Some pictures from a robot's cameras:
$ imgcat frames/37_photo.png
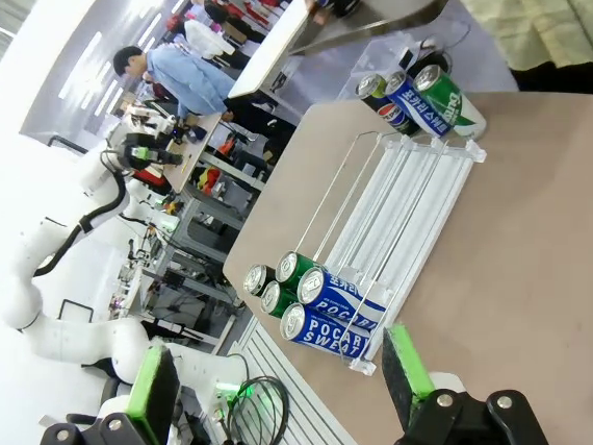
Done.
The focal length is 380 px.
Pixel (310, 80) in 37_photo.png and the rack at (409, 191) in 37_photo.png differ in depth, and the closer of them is the rack at (409, 191) in 37_photo.png.
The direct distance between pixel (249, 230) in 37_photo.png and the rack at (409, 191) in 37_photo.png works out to 59.5 centimetres.
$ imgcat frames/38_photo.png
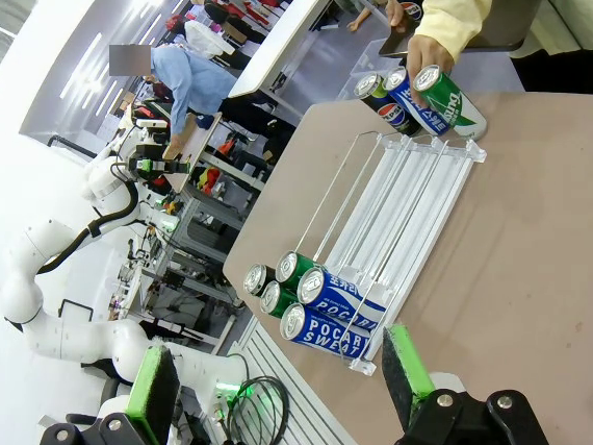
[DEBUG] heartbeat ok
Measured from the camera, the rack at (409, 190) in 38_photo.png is 62.1 centimetres away.
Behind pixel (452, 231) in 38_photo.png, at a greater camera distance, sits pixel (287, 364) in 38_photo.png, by 40.4 centimetres.
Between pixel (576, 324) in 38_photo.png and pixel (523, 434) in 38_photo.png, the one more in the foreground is pixel (523, 434) in 38_photo.png.
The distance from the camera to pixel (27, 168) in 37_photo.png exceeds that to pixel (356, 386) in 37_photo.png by 280.8 centimetres.
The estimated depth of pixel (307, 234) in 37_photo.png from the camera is 83.6 centimetres.
